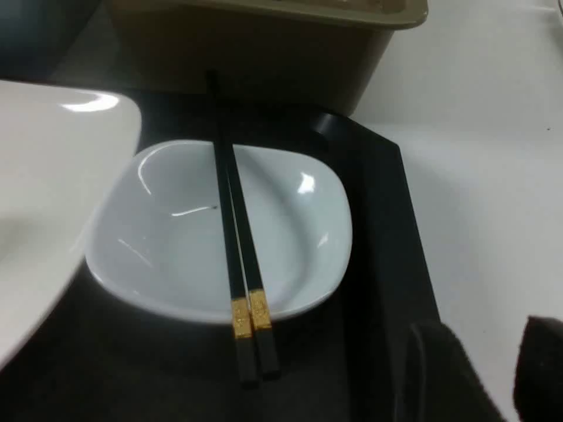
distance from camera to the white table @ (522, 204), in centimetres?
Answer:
34.3
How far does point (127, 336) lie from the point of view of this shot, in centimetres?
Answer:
24.0
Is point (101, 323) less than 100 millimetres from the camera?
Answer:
No.
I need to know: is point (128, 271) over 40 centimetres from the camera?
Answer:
No.
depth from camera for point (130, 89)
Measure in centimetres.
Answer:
38.4
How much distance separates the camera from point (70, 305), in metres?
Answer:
0.251
